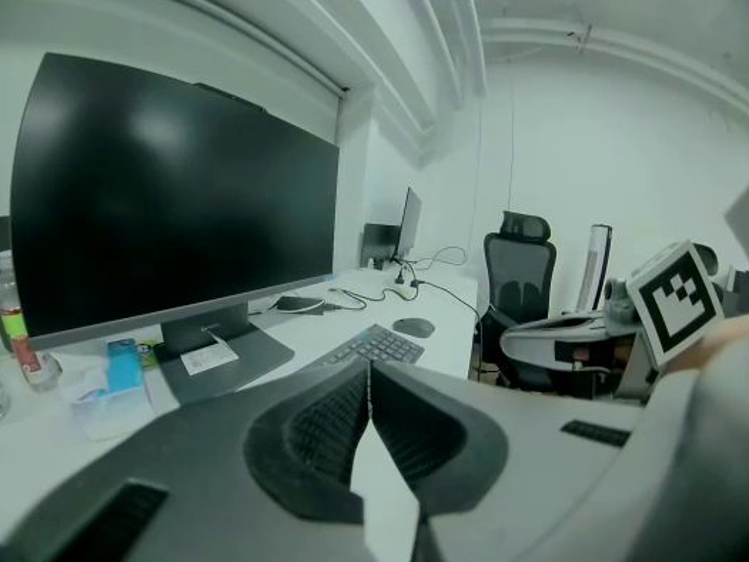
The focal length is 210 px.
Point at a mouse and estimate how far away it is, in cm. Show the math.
Location: (414, 325)
Edges: (394, 321), (433, 331)
Size in the image = sqrt((433 - 394)^2 + (331 - 321)^2) = 40 px
True size ≈ 10.2 cm
Distance = focal length * true size / size in the image = 210 * 10.2 / 40 = 53.5 cm
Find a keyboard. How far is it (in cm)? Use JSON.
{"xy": [374, 347], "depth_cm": 41.1}
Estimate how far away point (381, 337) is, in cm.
45.3
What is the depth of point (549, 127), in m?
1.479
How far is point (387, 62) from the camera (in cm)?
101.1
